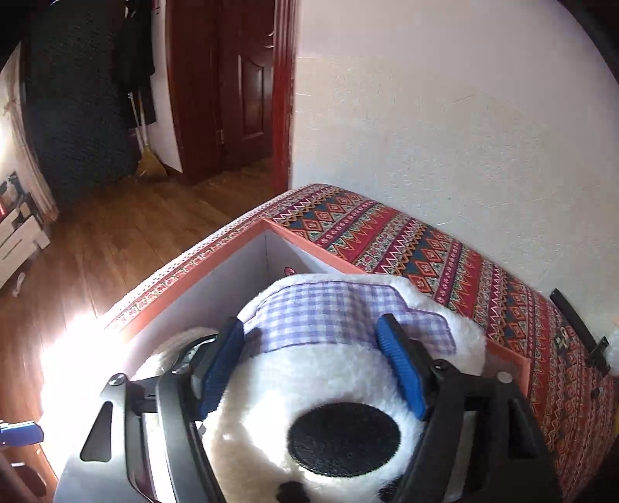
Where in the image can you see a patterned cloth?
(406, 240)

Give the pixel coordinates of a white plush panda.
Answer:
(310, 379)

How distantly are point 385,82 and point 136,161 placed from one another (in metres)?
1.91

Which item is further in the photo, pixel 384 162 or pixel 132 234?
pixel 132 234

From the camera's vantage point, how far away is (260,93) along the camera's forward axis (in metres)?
1.31

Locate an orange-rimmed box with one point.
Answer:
(217, 263)

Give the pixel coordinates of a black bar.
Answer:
[577,329]

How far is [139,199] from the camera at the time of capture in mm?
1298

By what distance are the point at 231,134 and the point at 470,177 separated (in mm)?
1420

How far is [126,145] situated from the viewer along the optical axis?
1296mm

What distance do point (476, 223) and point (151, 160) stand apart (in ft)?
6.50

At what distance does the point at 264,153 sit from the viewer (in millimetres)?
1670

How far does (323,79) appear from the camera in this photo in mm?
492

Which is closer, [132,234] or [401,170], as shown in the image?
[401,170]

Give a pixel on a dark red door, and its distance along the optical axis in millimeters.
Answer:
(240,89), 1176 millimeters

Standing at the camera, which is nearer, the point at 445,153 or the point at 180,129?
the point at 445,153

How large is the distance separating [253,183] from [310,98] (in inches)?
37.46

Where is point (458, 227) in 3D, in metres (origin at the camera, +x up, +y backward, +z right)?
(0.074, -0.500, 0.370)

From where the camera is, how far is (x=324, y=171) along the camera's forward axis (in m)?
0.68

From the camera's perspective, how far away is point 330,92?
50.8cm

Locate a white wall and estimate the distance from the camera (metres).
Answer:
(445, 136), 0.405 metres

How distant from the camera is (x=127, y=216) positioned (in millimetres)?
1164

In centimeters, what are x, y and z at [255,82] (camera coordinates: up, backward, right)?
(113.5, -122.3, -34.1)
